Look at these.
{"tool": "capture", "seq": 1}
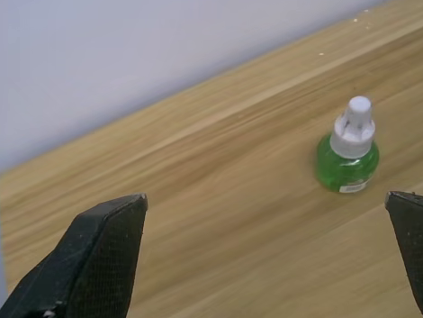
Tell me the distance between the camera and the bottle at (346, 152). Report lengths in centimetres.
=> 23.0 cm
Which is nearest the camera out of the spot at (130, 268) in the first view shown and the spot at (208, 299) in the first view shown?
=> the spot at (130, 268) in the first view shown
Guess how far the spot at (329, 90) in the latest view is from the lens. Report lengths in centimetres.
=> 33.8 cm
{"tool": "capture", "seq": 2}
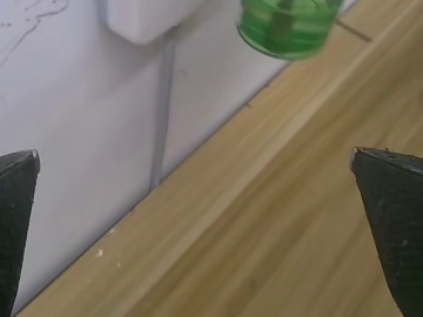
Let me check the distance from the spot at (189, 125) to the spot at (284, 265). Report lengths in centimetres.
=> 12.9 cm
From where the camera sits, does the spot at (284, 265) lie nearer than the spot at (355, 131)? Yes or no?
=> yes
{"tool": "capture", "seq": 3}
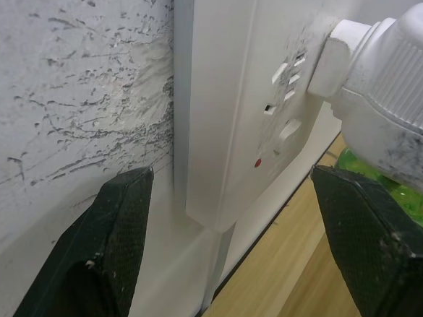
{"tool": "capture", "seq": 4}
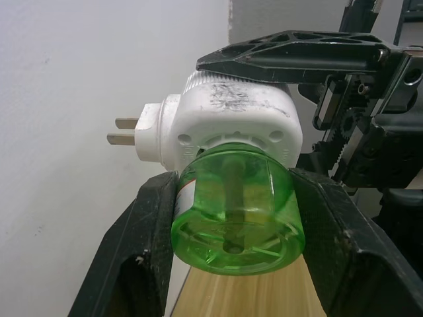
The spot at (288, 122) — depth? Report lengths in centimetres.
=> 8.8 cm
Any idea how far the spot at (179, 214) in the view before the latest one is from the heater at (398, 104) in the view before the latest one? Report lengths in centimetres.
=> 10.5 cm
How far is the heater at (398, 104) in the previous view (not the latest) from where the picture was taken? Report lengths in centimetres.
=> 8.2 cm
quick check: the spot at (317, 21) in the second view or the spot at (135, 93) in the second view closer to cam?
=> the spot at (317, 21) in the second view
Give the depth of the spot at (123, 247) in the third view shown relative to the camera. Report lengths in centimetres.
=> 7.1 cm
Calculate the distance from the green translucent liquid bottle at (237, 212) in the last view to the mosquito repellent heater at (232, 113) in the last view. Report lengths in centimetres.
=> 3.3 cm
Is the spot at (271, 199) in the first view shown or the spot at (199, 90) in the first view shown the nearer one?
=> the spot at (271, 199) in the first view shown
